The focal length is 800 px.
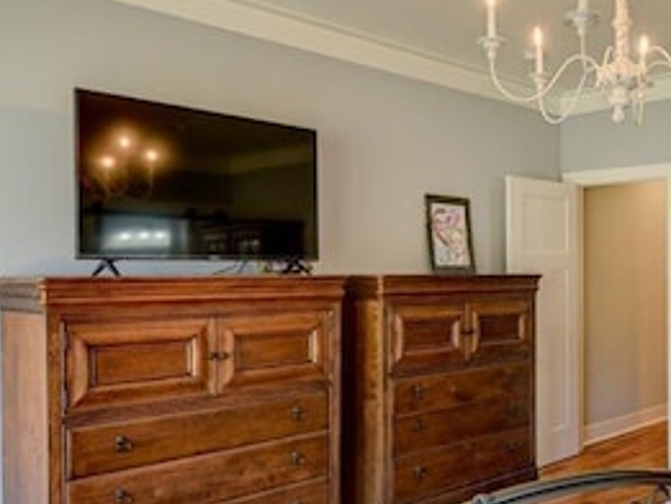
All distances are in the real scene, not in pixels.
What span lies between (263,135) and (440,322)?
1.28m

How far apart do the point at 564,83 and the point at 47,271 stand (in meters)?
3.37

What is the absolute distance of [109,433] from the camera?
3.12 metres

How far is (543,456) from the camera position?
17.1ft

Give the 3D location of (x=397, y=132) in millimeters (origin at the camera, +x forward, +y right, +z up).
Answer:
(4736, 380, 700)

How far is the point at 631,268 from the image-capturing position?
628 cm

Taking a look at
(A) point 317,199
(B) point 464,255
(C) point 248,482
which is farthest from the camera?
(B) point 464,255

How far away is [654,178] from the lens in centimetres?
507

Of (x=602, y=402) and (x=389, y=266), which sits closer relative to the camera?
(x=389, y=266)

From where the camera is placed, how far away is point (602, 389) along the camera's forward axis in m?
5.96

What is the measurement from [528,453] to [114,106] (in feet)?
9.28

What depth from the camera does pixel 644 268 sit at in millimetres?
6433

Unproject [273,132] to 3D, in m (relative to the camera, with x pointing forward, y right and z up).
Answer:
(3.91, -0.26, 0.56)

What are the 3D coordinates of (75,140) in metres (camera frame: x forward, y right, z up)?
(3.32, -0.93, 0.42)

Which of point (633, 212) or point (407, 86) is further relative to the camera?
point (633, 212)

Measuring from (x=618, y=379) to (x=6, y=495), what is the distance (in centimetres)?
442

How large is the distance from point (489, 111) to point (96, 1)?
2507mm

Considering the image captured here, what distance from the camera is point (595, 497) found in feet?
14.2

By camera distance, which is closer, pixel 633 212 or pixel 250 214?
pixel 250 214

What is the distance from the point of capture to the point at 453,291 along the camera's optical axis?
418cm

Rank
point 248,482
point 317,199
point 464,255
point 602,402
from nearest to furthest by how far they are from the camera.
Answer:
point 248,482
point 317,199
point 464,255
point 602,402

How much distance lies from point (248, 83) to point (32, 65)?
969 millimetres

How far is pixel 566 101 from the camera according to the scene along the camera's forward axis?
542cm
